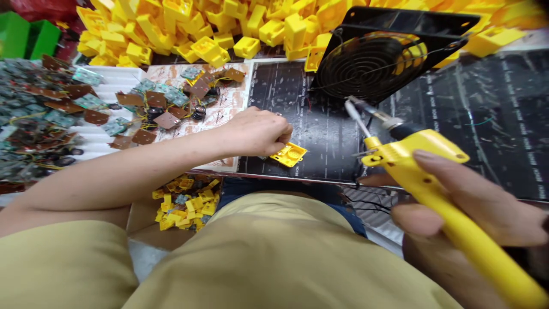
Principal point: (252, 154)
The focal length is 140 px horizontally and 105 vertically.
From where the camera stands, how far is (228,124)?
0.152m

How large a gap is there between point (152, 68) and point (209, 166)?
36.7cm

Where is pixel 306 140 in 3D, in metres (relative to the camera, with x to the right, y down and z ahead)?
(0.096, -0.032, 0.241)

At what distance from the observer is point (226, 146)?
0.444 ft

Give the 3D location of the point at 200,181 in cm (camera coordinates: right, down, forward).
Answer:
(-20.7, 14.7, 55.1)

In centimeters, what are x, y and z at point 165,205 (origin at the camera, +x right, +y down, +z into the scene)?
(-33.2, 26.5, 52.7)

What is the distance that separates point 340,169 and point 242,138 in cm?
18.2

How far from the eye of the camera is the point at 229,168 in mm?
249

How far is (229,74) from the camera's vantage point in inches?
10.80

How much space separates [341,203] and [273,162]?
0.283 m

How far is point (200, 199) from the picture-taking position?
0.461 metres

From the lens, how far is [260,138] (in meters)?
0.146

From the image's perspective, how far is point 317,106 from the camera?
0.254 meters

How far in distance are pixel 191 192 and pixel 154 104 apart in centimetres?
40.2

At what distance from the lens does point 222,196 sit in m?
0.424

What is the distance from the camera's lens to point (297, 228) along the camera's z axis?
175 mm

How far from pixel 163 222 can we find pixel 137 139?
1.637 ft
